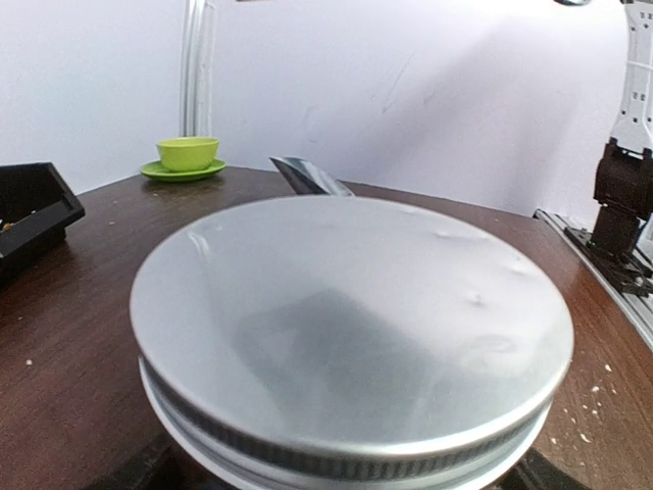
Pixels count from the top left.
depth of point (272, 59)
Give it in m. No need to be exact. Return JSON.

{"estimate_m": 0.59}

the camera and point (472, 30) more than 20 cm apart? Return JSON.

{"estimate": true}

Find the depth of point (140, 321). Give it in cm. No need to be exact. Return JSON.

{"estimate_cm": 4}

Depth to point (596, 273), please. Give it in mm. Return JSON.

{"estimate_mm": 325}

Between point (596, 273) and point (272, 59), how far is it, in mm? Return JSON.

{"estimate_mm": 643}

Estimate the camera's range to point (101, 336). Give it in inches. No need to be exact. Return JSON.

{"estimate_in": 7}

